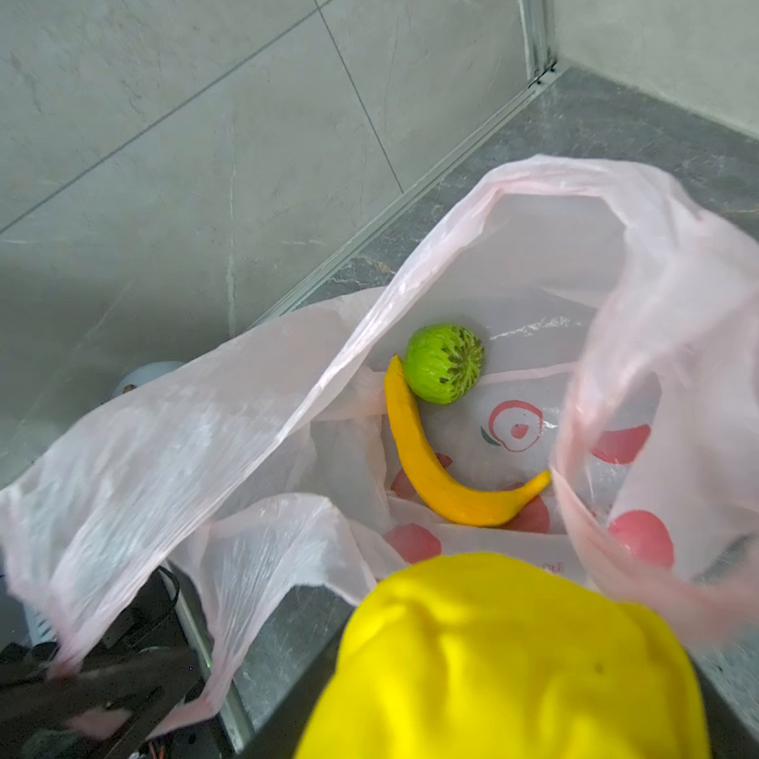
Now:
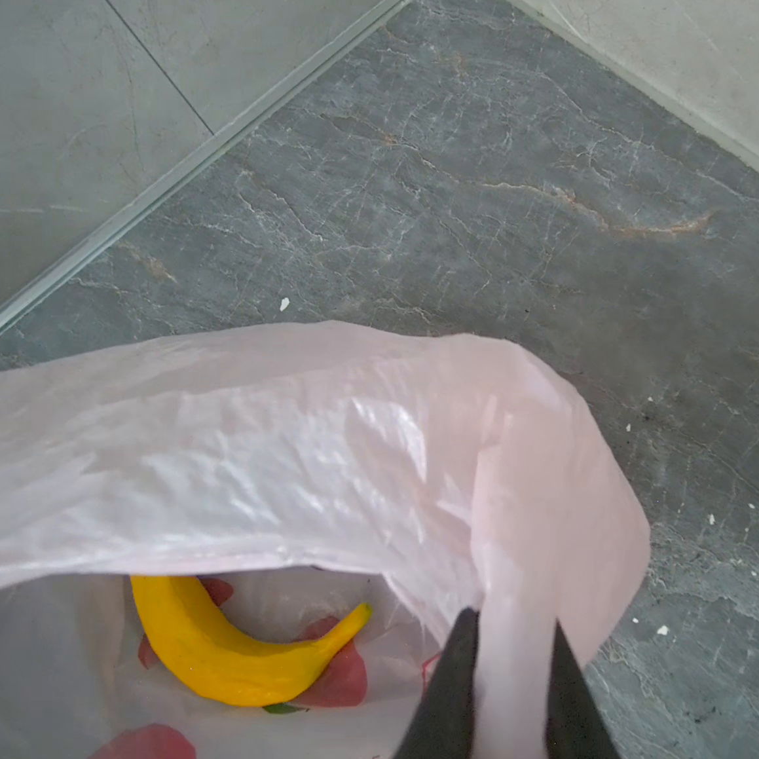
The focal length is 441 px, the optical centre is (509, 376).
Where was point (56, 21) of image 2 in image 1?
[339, 122]
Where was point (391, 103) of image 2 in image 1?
[536, 154]
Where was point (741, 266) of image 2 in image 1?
out of view
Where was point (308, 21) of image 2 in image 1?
[469, 114]
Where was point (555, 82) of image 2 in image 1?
[654, 126]
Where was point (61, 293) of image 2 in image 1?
[323, 288]
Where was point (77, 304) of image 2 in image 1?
[334, 294]
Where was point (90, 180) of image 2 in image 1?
[333, 223]
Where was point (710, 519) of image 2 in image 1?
out of view
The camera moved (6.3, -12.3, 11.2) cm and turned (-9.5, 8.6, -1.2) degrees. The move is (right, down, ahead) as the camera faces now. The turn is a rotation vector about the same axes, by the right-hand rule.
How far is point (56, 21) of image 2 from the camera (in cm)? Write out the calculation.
In image 1: (339, 122)
Lens distortion: small, but non-square pixels can throw off triangulation
Estimated depth ≈ 32.2 cm
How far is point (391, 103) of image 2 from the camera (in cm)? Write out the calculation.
In image 1: (536, 154)
Lens distortion: small, but non-square pixels can throw off triangulation
Estimated depth ≈ 38.6 cm
